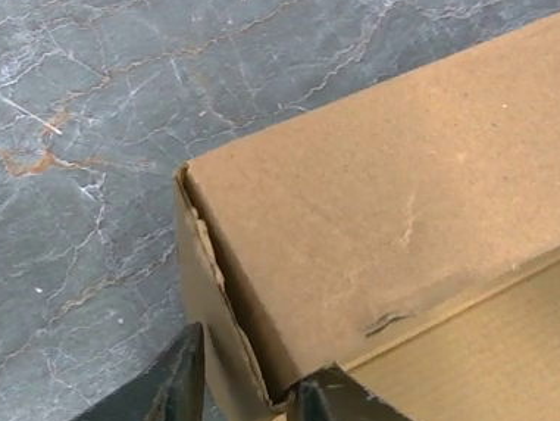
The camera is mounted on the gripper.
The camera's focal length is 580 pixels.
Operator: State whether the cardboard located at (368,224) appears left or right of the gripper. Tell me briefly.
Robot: To center on the cardboard located at (368,224), the arm must translate right.
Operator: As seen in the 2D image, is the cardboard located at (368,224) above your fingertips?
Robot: Yes.
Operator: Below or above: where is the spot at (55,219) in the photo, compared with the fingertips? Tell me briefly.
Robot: In the photo, the spot at (55,219) is above the fingertips.
